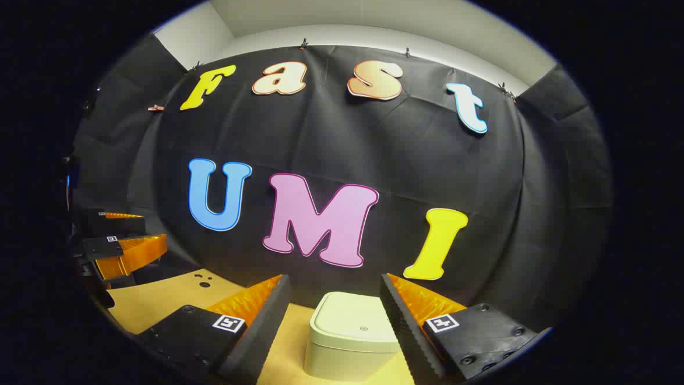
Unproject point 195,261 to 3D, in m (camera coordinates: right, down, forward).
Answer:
(-0.776, 0.406, 0.701)

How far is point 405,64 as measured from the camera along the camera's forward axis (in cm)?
57.3

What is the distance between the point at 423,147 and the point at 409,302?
57.4 centimetres

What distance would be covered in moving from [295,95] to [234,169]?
1.230 ft

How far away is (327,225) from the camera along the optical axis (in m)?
0.577

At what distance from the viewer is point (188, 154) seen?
57.0 cm

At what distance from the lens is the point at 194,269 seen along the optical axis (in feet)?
2.238

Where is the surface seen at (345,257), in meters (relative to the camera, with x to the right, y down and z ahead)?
(0.014, 0.241, 0.579)

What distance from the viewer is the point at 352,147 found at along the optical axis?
57.5 cm

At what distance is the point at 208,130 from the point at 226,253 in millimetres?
582

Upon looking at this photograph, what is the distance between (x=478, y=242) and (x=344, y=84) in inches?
32.41

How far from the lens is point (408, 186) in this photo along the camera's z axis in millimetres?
557

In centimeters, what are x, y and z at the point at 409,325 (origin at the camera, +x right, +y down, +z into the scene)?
(3.5, 7.5, 6.6)

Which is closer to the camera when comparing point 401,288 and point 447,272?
point 401,288

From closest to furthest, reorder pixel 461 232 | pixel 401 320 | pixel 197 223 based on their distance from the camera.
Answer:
pixel 401 320 < pixel 461 232 < pixel 197 223

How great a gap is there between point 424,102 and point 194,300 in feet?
4.019

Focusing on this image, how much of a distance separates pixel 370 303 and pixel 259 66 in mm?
1062

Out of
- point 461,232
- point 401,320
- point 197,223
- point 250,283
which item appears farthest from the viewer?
point 250,283

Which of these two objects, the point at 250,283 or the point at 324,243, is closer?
the point at 324,243

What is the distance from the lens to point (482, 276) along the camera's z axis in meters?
0.533

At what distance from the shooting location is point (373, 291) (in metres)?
0.585

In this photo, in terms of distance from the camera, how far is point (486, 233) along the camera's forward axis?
1.740 ft
